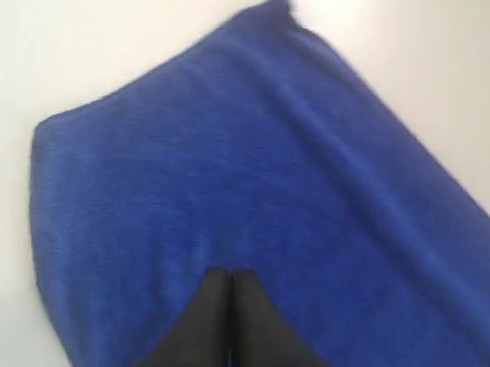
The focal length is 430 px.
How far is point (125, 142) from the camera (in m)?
0.329
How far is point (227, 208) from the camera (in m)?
0.302
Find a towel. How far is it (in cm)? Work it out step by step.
Pixel: (255, 189)
Edges: (31, 206), (479, 206)
Apparent size = 479 − 31 = 448 px
Physical size ≈ 30.5 cm
Distance from the camera = focal length × physical size / apparent size = 430 × 30.5 / 448 = 29.3 cm
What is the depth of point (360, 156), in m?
0.306
